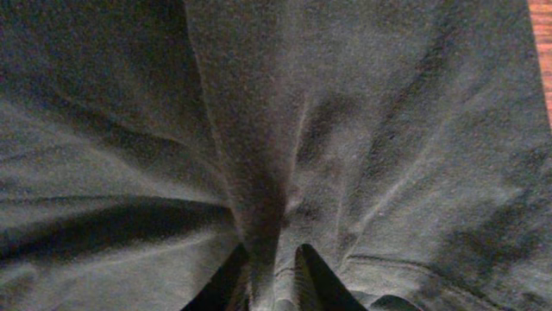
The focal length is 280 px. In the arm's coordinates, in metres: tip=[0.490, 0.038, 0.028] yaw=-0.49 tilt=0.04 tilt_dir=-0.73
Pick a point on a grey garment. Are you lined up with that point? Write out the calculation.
Grey garment: pixel (417, 156)
Where the gripper would land: (271, 207)
Error right in the image ≈ 0.059 m
Error up in the image ≈ 0.023 m
Image right, in the arm's axes = (cos(yaw), sin(yaw)) = (cos(-0.49), sin(-0.49)) = (0.882, -0.471)
Image up, in the arm's axes = (-sin(yaw), cos(yaw)) = (0.471, 0.882)
Move = error right × image right + error up × image up = 0.059 × (0.882, -0.471) + 0.023 × (0.471, 0.882) = (0.063, -0.008) m
Target = tip + move = (0.490, 0.038) + (0.063, -0.008) = (0.553, 0.030) m
Distance to move = √(0.063² + (-0.008)²) = 0.064 m
Lined up (within 0.02 m)? 0.064 ≥ 0.02, so no
